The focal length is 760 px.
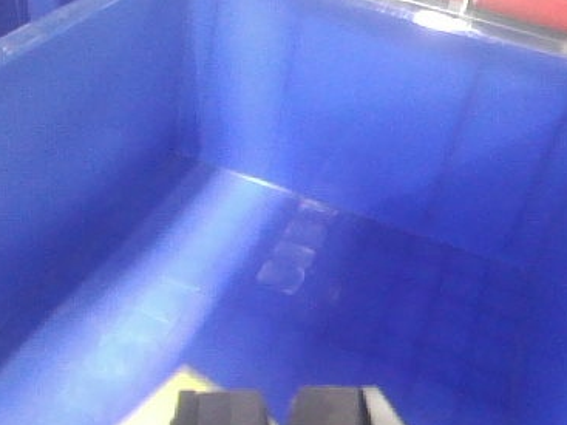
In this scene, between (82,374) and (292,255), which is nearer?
(82,374)

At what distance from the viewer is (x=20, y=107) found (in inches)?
16.79

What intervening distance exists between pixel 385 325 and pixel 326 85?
0.630 feet

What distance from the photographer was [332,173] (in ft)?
2.052

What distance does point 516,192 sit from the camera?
1.896 feet

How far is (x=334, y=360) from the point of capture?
0.488 m

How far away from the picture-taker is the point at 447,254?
609 millimetres

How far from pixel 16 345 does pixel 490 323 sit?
12.55 inches

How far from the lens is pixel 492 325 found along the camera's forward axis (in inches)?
21.34

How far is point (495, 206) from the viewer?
589 millimetres

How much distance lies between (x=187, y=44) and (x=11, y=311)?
10.26 inches

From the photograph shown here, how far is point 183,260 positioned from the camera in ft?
1.797

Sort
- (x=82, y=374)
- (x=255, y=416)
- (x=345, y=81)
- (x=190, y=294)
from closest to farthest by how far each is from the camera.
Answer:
1. (x=255, y=416)
2. (x=82, y=374)
3. (x=190, y=294)
4. (x=345, y=81)

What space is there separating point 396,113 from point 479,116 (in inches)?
2.42

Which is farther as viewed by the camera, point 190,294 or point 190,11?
point 190,11

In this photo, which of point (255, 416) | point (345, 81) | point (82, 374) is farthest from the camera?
point (345, 81)

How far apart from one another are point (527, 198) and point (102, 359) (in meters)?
0.331

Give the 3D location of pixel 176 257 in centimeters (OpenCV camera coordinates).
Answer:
(-7.7, 3.2, 54.8)

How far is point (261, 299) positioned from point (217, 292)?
0.102ft

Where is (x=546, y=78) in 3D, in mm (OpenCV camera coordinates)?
(182, -93, 536)

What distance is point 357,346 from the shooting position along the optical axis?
50.3 cm

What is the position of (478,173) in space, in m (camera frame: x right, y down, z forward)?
(0.147, -0.029, 0.582)

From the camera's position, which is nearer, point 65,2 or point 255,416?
point 255,416
